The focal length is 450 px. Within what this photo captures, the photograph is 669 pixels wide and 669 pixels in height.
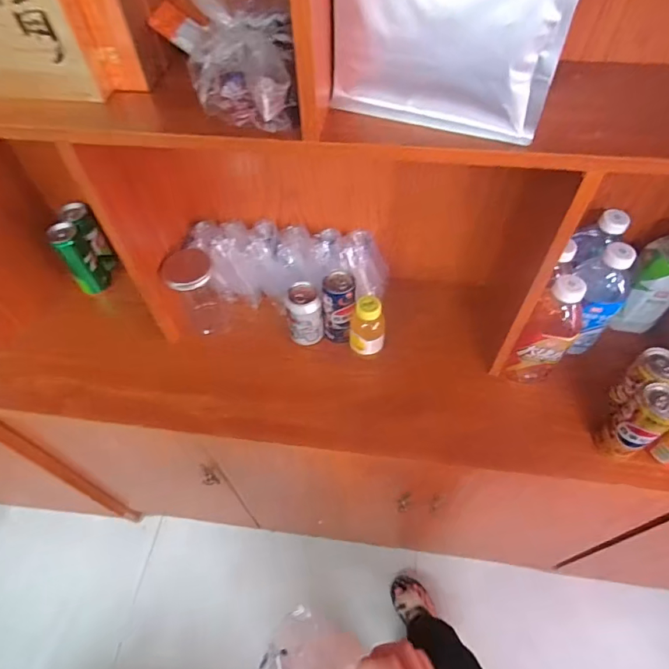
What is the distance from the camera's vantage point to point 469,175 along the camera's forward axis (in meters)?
0.727

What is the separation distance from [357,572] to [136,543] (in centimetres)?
72.6

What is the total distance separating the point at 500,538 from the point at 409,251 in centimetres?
85.2

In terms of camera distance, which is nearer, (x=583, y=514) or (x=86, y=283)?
(x=86, y=283)

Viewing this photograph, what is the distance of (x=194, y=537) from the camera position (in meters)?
1.368

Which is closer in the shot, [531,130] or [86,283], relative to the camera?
[531,130]

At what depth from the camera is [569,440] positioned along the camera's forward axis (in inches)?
29.59

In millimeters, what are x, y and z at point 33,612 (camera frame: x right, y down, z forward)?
(-888, 819, 1327)

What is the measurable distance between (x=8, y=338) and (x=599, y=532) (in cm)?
134.6

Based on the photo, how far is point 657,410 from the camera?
0.585m

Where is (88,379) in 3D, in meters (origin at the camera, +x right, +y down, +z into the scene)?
(-0.450, 0.082, 0.821)

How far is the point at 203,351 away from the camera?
0.849 metres

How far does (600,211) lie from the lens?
2.316 ft

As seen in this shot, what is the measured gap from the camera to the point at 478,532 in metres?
1.228

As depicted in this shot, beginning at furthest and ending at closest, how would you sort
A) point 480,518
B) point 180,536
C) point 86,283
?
point 180,536, point 480,518, point 86,283

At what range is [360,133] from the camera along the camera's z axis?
0.538 meters

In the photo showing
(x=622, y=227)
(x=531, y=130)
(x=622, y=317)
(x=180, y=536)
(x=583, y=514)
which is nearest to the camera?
(x=531, y=130)

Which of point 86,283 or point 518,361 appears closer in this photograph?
point 518,361

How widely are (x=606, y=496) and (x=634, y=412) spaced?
56.3cm

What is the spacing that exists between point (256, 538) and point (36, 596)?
676mm

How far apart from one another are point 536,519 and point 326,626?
2.125ft

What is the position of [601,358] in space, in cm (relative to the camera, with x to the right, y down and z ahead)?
(46.9, 4.3, 79.0)

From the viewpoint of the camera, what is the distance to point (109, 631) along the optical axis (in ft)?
4.518
